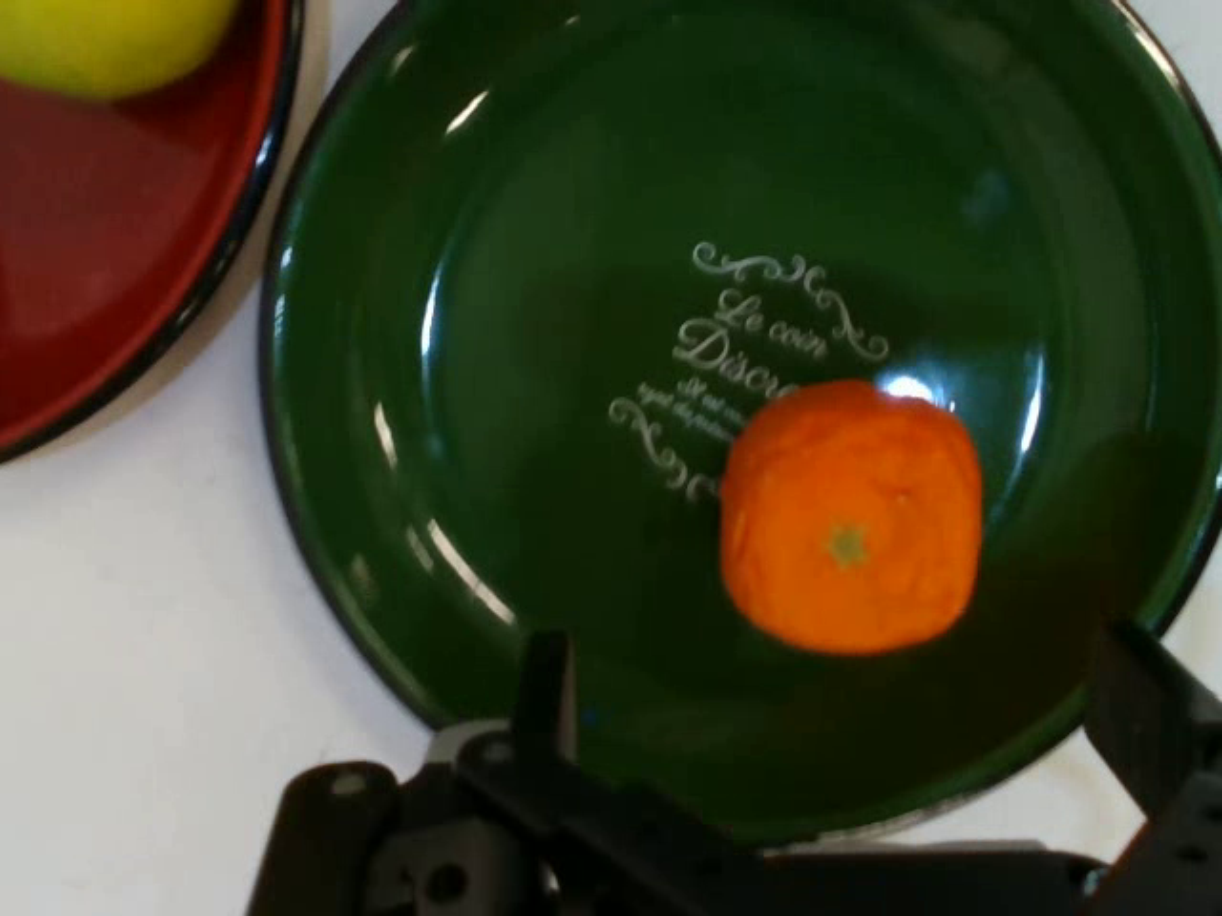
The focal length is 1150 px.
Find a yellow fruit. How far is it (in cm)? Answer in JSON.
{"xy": [105, 41], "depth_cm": 25.9}
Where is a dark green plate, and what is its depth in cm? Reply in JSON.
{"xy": [497, 346], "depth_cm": 30.2}
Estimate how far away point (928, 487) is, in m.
0.245
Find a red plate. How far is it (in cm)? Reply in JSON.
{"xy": [113, 249], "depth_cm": 31.5}
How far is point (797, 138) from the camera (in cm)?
28.8
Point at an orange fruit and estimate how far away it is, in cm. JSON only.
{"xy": [848, 516], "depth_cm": 24.6}
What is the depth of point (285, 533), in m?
0.317
